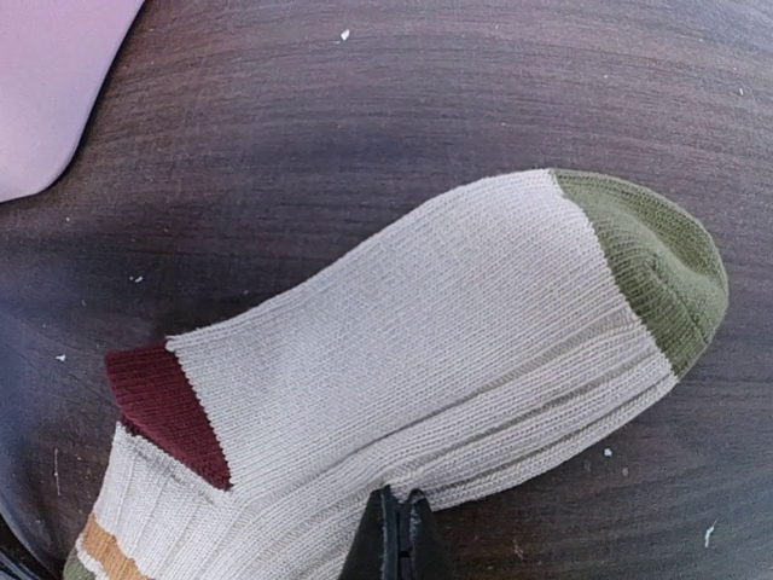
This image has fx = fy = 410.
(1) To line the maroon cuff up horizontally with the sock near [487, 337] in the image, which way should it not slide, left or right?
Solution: Left
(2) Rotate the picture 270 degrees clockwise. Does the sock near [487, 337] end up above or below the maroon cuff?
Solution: Above
